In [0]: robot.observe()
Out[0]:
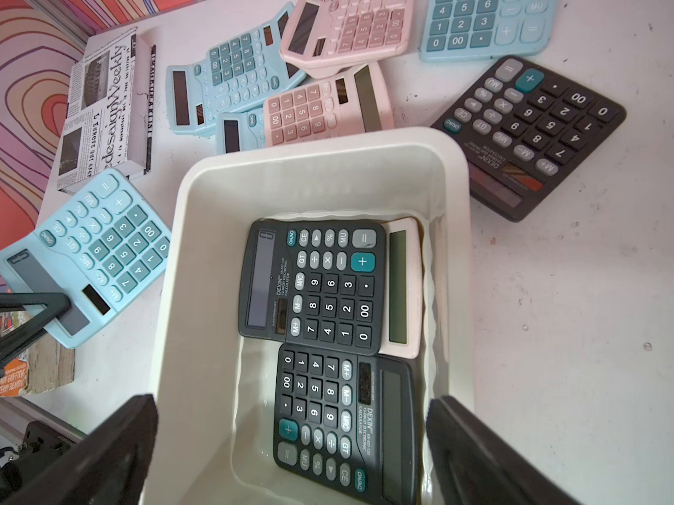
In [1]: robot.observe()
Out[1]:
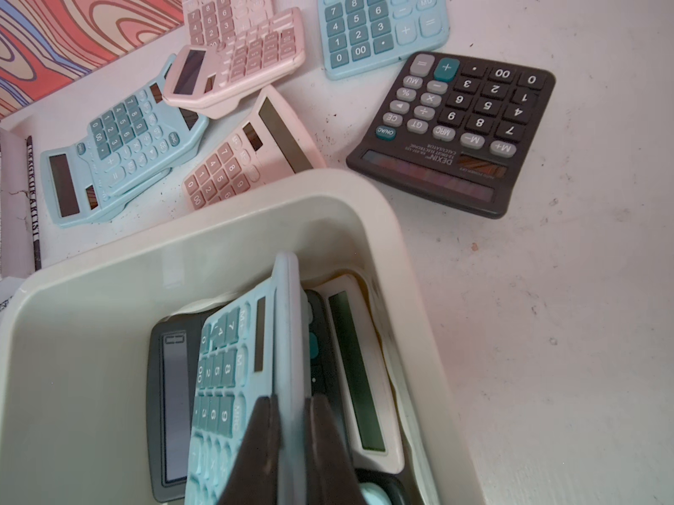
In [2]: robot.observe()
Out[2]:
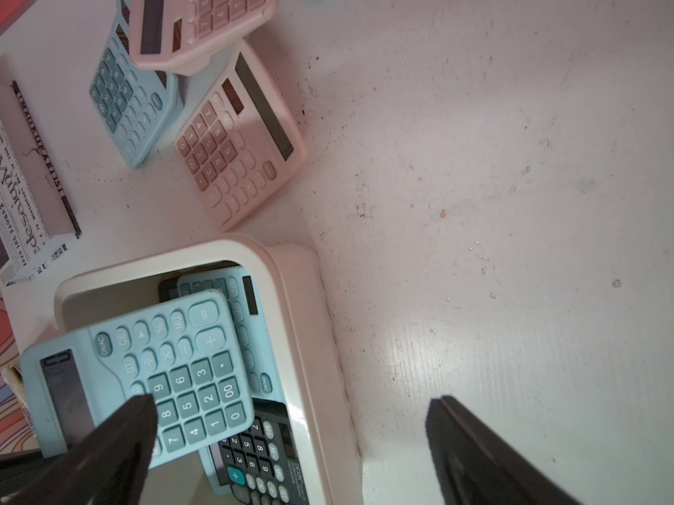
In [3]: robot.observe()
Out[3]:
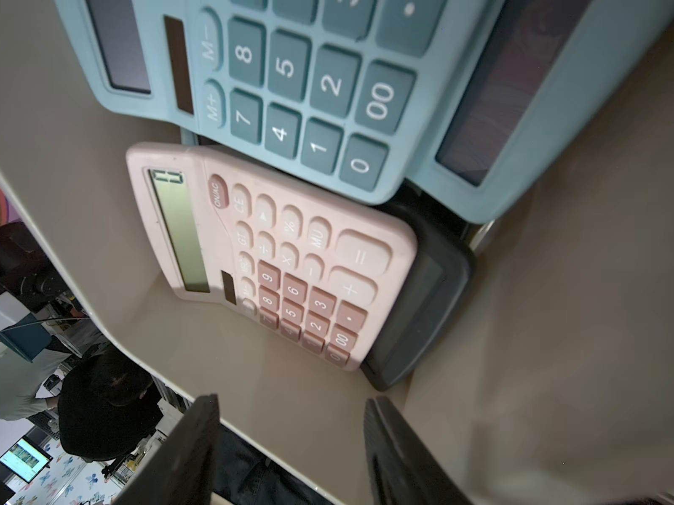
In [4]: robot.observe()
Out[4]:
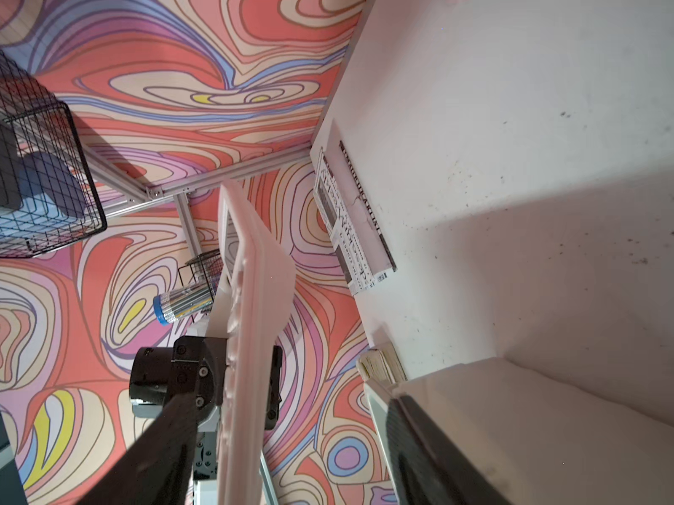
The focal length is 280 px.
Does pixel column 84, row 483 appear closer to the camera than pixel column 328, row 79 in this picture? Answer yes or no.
No
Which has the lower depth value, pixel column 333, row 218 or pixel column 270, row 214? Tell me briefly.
It looks like pixel column 333, row 218 is nearer.
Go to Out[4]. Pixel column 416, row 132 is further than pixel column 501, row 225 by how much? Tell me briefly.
2.6 in.
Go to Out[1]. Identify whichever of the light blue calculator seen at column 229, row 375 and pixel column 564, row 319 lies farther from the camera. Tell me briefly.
Pixel column 564, row 319 is the more distant one.
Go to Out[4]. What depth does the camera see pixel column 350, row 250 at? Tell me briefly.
Looks like 22.1 in.
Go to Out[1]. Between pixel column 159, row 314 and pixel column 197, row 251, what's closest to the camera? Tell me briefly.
Pixel column 197, row 251, it seems.
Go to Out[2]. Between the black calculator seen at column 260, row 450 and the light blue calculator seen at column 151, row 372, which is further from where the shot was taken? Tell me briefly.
Probably the black calculator.
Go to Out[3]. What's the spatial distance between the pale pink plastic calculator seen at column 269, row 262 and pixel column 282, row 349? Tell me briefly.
Just about 2.7 in.
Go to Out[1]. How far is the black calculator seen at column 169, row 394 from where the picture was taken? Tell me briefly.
I'd say 7.8 in.
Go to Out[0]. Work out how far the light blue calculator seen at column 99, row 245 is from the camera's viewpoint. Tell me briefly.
Looks like 10.3 in.
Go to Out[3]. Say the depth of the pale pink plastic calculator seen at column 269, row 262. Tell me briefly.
Around 6.2 in.
